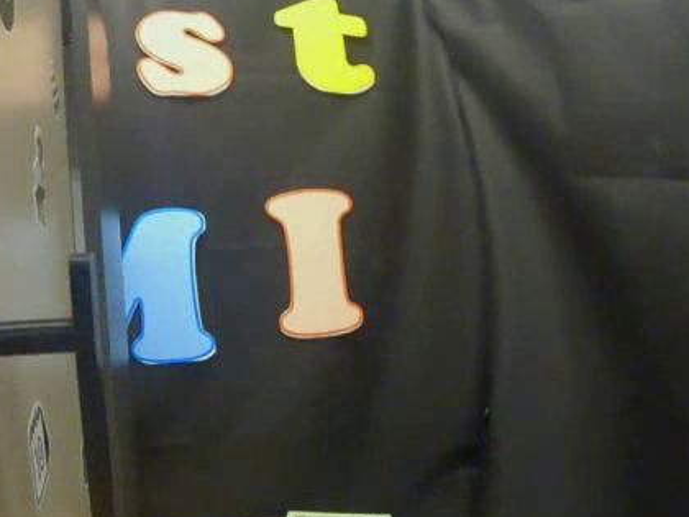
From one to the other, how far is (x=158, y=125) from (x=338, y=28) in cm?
48.9

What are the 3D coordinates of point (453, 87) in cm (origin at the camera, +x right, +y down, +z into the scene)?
(26.6, -40.9, 107.0)

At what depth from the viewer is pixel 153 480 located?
0.831m

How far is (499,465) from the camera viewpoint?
0.860 metres

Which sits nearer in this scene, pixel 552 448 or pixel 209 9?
pixel 552 448

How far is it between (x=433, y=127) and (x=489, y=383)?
1.870ft

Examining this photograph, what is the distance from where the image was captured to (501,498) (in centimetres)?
84.1

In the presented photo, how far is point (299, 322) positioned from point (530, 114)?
62.7cm

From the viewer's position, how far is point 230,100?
956 mm

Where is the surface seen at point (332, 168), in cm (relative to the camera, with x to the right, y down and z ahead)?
(-1.4, -19.6, 101.6)

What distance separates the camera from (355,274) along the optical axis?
3.311 feet

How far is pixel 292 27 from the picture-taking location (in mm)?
1032

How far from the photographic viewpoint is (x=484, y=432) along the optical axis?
91.5 cm

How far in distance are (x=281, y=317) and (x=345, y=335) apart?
132mm

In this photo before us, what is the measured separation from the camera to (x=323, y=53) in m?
1.046
